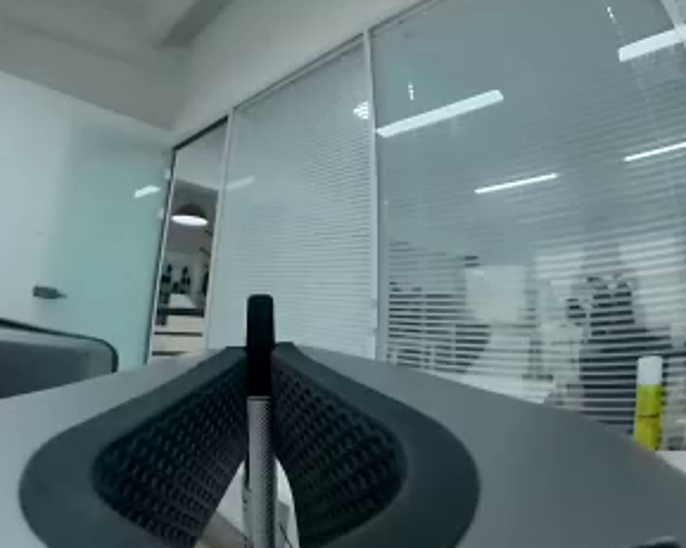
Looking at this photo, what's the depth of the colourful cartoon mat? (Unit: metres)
I don't see the colourful cartoon mat anywhere in the frame.
Tell me the distance between the camera and point (404, 88). (Unit: metres)
1.27 m
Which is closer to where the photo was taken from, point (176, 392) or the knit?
I'd need a view that shows the knit, and this one doesn't.
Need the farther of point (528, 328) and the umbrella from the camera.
The camera can't see the umbrella from here.
Is the gap between the camera and the slim black-and-white marker smaller than 0.2 m?
yes
